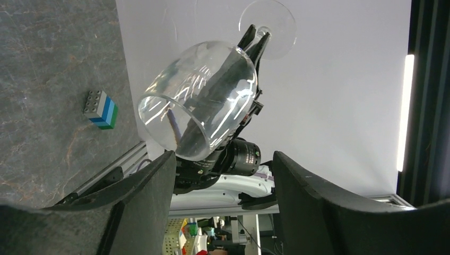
### Is the breadth of the small brick block at (100, 108) smaller than 50 mm?
no

### Estimate the distance between the camera and the small brick block at (100, 108). Tell me briefly.
It's about 524 mm away.

